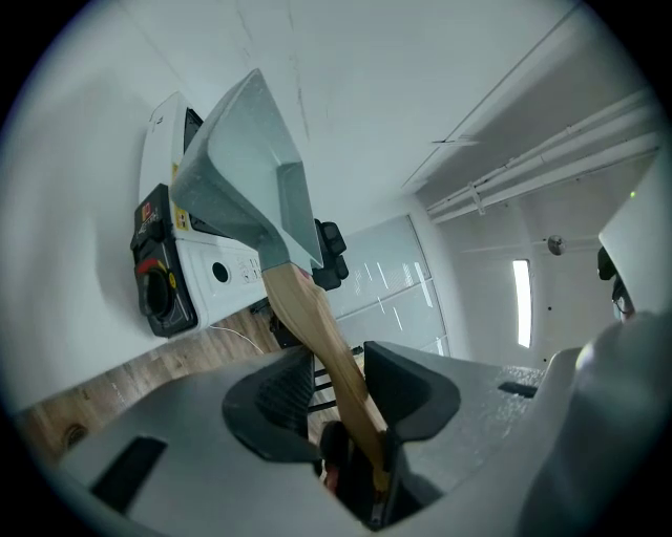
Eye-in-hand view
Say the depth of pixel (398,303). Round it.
approximately 8 ft
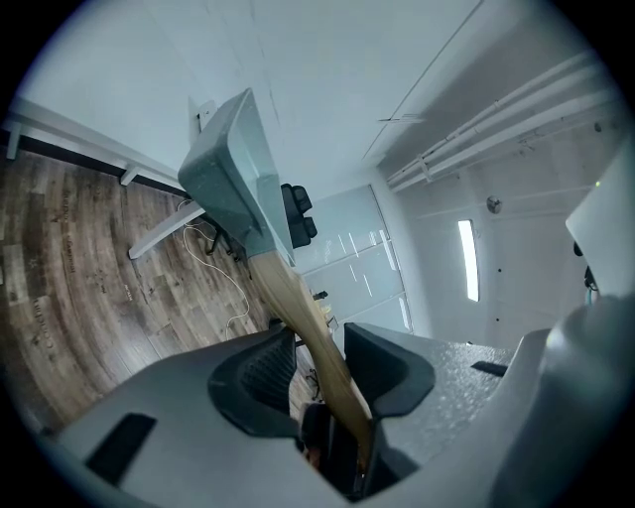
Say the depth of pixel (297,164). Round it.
approximately 5 ft
